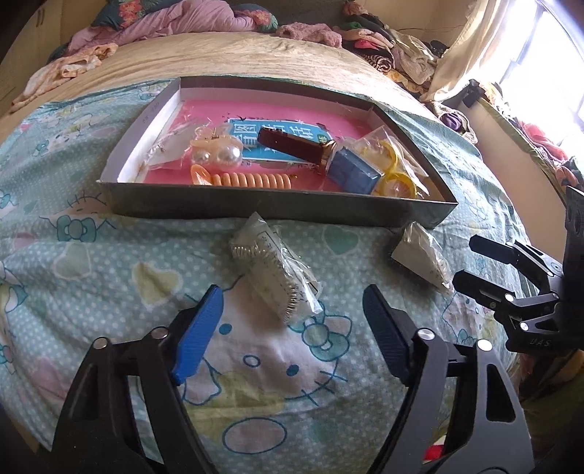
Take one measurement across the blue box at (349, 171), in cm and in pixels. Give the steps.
True size ≈ 4.3 cm
Edge pixels: (332, 159), (373, 189)
Size in the image = √((373 − 332)² + (189 − 159)²) = 51 px
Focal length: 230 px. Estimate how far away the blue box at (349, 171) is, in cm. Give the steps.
Distance = focal length × true size ÷ size in the image = 230 × 4.3 ÷ 51 = 19.4 cm
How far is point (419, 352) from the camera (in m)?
0.06
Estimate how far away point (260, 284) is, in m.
0.13
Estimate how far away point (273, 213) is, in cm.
14.5
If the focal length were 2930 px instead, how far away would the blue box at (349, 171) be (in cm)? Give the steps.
Distance = focal length × true size ÷ size in the image = 2930 × 4.3 ÷ 51 = 247.0 cm
